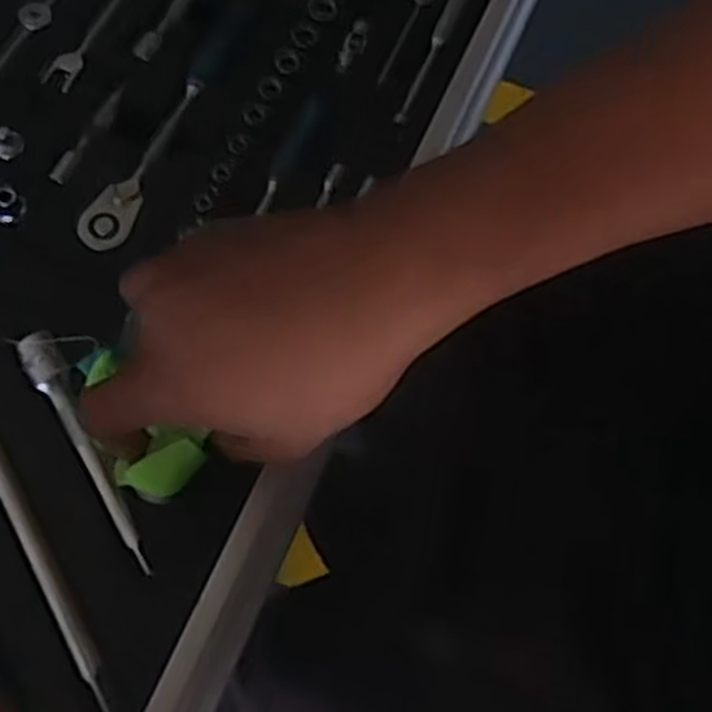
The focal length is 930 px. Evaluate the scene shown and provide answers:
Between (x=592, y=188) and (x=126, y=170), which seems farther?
(x=126, y=170)

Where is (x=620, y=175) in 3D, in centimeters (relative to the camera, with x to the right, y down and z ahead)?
(8.5, -5.8, 30.5)

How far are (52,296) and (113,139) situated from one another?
0.09 meters

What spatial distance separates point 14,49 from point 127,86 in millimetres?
63

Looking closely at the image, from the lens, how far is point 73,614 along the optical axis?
36.5 cm

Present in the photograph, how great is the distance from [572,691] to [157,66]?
14.24 inches

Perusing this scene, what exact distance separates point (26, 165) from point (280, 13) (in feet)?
0.52

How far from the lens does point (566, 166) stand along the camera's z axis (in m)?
0.31

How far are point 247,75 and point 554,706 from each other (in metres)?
0.33

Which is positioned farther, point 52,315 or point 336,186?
point 336,186

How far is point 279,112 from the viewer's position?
1.531 ft

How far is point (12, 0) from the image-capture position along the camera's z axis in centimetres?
48.3

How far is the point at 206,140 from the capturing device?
458 mm

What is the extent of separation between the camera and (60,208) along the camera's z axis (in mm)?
446

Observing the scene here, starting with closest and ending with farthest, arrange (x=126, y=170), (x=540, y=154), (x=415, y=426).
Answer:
1. (x=540, y=154)
2. (x=415, y=426)
3. (x=126, y=170)

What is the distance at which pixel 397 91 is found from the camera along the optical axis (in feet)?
1.61

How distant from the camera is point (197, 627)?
0.34m

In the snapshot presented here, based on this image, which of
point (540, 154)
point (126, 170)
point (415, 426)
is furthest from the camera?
point (126, 170)

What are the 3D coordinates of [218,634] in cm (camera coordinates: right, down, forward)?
(-5.0, 10.1, 34.0)

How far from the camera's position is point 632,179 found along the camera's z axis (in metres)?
0.31

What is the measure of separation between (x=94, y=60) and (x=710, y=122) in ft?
1.05

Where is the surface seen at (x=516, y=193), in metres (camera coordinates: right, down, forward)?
(0.053, -0.054, 0.310)

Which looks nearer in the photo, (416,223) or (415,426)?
(416,223)
